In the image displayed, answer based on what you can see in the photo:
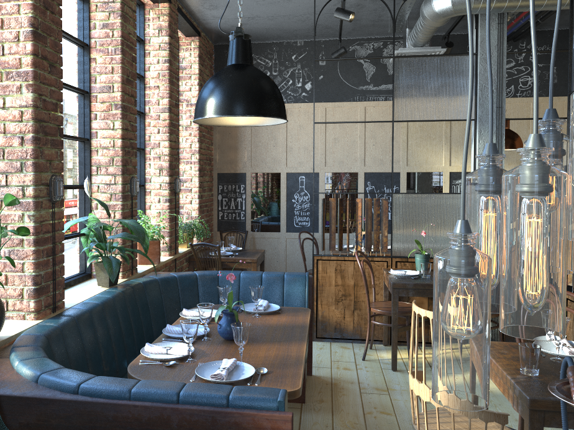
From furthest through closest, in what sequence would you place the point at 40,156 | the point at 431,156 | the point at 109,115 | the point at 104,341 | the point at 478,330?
the point at 431,156 → the point at 109,115 → the point at 104,341 → the point at 40,156 → the point at 478,330

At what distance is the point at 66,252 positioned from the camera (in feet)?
11.9

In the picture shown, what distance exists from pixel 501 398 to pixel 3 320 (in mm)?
3368

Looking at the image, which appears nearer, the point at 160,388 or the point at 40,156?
the point at 160,388

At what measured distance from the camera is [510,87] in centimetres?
678

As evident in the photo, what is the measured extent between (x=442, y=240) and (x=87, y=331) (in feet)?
11.3

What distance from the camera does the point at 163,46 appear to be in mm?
5008

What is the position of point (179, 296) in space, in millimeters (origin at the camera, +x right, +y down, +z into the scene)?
(-805, 618, 4079)

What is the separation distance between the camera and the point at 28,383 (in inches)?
76.9

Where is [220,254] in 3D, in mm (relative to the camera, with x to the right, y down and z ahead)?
(-666, 396, 5429)

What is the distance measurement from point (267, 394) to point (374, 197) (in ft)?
17.4

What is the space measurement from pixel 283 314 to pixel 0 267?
1753 millimetres

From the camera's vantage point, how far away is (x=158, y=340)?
297 centimetres

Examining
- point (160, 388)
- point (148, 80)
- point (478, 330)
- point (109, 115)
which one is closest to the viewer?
point (478, 330)

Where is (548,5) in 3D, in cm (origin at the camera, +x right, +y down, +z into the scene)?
(203, -165, 447)

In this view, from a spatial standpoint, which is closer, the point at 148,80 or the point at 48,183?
the point at 48,183

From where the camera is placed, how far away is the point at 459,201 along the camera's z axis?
17.0 ft

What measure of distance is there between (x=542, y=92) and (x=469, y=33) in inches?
263

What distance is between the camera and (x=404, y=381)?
171 inches

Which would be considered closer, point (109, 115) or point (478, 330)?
point (478, 330)

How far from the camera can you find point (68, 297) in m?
3.26

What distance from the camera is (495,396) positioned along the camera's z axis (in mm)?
4096

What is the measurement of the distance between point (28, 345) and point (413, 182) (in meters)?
5.42
